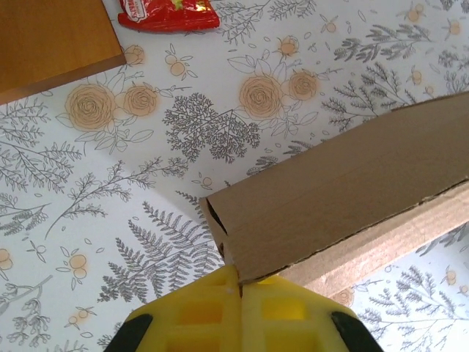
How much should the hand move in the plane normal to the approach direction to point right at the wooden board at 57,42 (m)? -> 0.142 to the left / 0.070 up
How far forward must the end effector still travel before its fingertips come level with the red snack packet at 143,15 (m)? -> 0.192
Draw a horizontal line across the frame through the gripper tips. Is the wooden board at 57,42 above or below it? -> above
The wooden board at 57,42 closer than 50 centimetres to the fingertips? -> yes
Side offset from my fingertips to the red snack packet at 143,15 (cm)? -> 7.7 to the left
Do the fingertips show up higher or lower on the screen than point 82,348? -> higher
